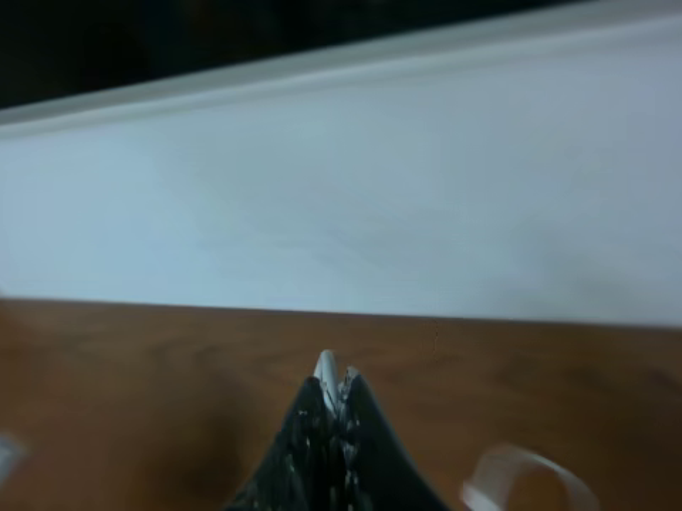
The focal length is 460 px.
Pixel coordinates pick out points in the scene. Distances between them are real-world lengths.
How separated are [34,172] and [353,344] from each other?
0.54m

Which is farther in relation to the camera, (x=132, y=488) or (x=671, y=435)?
(x=132, y=488)

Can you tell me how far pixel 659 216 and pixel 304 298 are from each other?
18.21 inches

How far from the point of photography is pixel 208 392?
661 millimetres

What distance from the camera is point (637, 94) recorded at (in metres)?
0.42

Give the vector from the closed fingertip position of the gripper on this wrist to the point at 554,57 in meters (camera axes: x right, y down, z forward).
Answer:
(0.196, -0.213, 0.324)

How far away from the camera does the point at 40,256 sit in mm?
814

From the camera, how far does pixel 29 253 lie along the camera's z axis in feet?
2.69

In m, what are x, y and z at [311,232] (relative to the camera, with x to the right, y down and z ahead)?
(-0.040, -0.032, 0.621)

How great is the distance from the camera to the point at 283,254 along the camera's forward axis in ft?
2.17

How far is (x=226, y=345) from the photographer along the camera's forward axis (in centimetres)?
72.0

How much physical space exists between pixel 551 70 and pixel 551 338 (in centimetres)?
33.5

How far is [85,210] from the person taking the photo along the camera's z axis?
703mm

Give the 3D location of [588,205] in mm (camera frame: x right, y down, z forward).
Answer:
(266, -54, 504)

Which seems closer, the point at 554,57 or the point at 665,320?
the point at 554,57

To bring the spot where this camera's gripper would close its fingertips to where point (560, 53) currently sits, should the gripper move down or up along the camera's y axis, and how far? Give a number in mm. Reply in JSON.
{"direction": "up", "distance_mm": 215}

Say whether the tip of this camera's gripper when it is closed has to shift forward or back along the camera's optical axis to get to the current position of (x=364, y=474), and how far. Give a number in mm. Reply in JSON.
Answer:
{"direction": "back", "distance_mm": 35}

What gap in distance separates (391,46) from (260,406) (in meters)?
0.47

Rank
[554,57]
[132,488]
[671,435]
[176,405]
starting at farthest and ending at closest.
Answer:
[176,405], [132,488], [671,435], [554,57]

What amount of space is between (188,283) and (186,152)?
0.26 metres

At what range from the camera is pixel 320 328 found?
70.4 centimetres

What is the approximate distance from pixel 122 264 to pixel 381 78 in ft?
1.80

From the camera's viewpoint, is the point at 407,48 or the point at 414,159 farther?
the point at 414,159

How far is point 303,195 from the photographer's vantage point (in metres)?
0.58

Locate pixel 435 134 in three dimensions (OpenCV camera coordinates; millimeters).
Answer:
(99, -129, 491)

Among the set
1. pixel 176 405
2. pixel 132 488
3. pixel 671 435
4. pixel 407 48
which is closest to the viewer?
pixel 407 48

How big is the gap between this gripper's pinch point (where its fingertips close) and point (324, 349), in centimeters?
58.5
